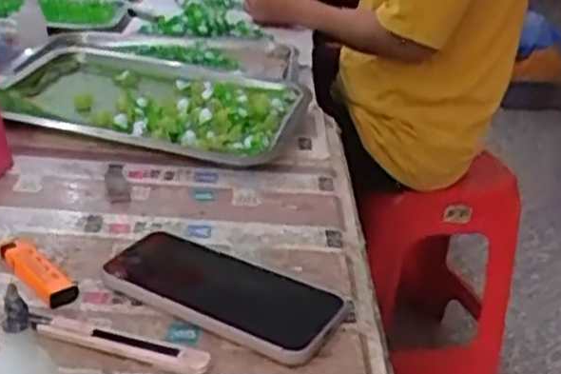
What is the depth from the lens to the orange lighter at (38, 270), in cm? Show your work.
Edges: (4, 243), (71, 303)
Physical span parallel to the image plane ≈ 6.3 cm
Apparent span = √((71 - 4)² + (303 - 243)²) = 90 px
Focal length ≈ 760 px
Depth = focal length × physical span / apparent span = 760 × 6.3 / 90 = 53.2 cm
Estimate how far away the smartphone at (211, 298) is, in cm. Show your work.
Edges: (113, 257), (327, 336)
Physical span parallel to the image plane ≈ 15.6 cm
Apparent span = √((327 - 113)² + (336 - 257)²) = 228 px
Depth = focal length × physical span / apparent span = 760 × 15.6 / 228 = 52.0 cm
